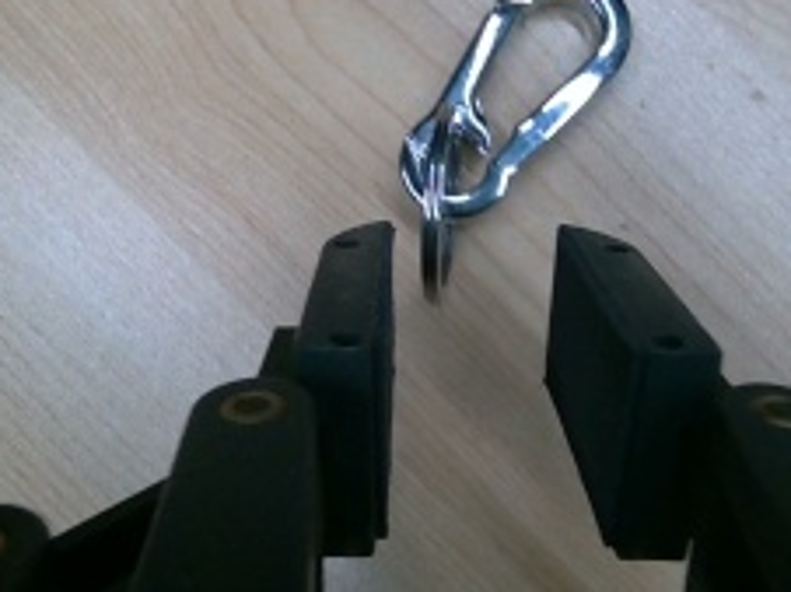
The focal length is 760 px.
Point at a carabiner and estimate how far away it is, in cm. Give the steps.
Position in the image: (453, 131)
Endpoints: (448, 83), (535, 153)
Span in pixels = sqrt((535 - 448)^2 + (153 - 83)^2) = 112 px
Actual span: about 1.9 cm
Distance = focal length * actual span / span in pixels = 760 * 1.9 / 112 = 12.9 cm
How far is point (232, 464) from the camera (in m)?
0.064
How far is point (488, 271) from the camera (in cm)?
12.9
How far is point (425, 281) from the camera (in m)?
0.129
